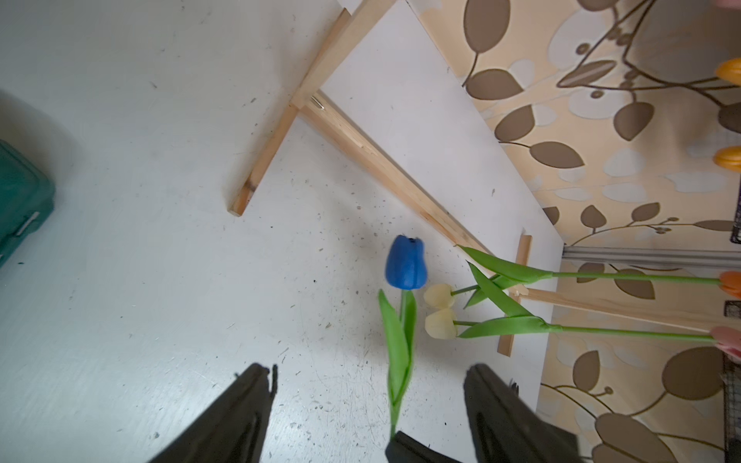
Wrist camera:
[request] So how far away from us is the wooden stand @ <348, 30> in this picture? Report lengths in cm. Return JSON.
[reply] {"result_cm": 18.4}
